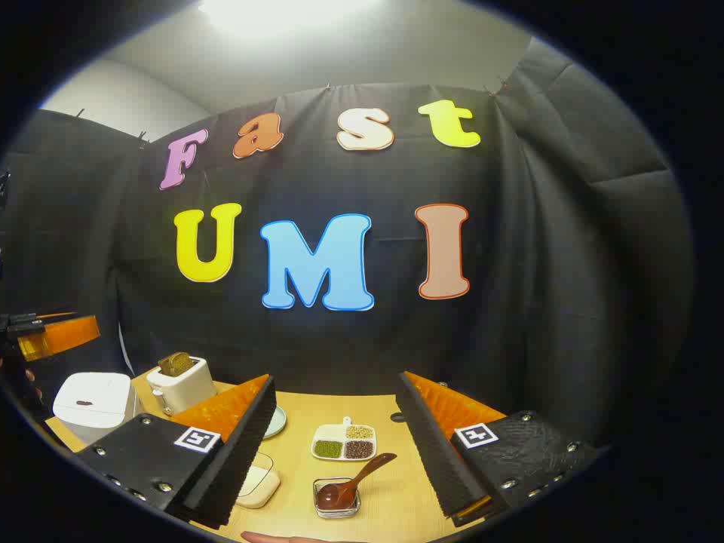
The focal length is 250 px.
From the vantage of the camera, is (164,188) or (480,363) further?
(164,188)

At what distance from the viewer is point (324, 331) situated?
713mm

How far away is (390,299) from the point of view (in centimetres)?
69.3

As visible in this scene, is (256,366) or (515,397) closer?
(515,397)

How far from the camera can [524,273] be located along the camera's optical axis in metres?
0.609

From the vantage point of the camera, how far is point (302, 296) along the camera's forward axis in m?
0.714

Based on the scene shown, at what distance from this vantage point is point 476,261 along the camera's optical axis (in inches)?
26.62

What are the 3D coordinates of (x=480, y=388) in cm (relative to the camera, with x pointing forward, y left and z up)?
(66.7, -41.6, -44.2)

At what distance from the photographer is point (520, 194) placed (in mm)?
620

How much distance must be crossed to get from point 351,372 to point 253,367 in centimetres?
35.3

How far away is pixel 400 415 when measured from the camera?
597 millimetres

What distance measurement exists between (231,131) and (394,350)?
113.2 centimetres

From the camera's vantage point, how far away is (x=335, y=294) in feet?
2.305

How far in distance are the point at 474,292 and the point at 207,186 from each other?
1028 millimetres

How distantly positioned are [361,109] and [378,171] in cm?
33.4

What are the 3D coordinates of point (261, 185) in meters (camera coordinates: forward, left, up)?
(0.734, 0.336, 0.338)

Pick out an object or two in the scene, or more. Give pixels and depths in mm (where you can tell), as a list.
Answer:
- small clear holder [336, 499]
- toaster [180, 384]: 464 mm
- white rice cooker [91, 406]
